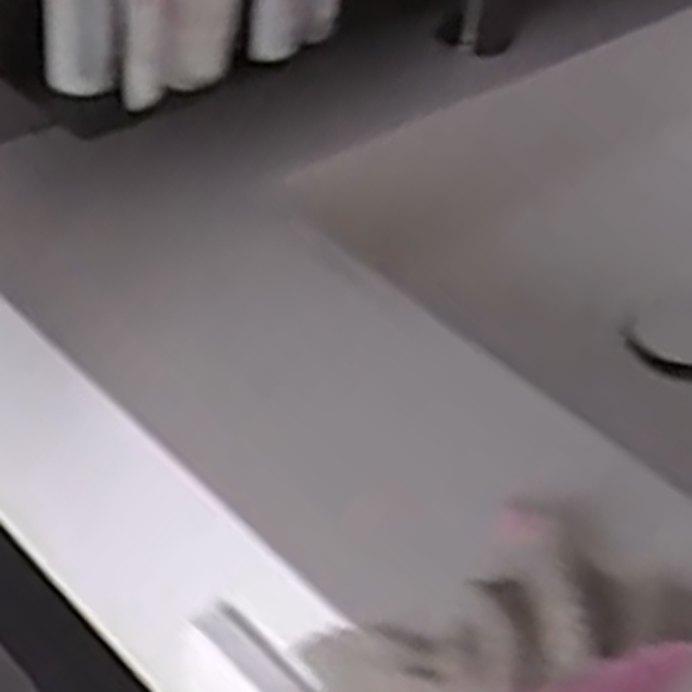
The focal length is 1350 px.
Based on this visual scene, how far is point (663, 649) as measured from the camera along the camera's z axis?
1.745 ft

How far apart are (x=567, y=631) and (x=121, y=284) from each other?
342 mm

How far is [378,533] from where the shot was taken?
0.641m

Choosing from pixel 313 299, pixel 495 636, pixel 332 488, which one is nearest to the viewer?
pixel 495 636

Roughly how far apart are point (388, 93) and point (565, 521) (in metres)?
0.506

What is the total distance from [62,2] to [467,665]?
1.320ft

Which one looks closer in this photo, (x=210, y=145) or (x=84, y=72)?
(x=84, y=72)

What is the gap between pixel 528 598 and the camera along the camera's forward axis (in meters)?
0.551

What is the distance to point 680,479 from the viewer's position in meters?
1.016

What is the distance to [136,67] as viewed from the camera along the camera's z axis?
71.7cm

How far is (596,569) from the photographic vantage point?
0.577m

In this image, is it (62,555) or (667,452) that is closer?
(62,555)

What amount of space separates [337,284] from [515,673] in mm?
272

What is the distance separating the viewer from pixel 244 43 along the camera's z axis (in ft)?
2.490

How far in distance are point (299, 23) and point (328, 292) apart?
15.9 cm

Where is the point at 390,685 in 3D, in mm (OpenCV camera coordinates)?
(17, 133, 535)

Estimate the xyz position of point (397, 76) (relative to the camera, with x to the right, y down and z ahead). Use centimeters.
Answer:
(3.8, -20.0, 99.0)

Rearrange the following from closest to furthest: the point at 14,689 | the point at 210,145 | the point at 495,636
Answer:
the point at 495,636 → the point at 210,145 → the point at 14,689

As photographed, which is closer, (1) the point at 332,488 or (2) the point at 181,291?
(1) the point at 332,488

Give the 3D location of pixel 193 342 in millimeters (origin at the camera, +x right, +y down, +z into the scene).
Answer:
(-85, -2, 748)

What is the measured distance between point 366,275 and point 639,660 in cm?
27.5

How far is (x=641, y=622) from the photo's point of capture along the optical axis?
572 millimetres

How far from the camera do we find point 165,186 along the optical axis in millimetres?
820
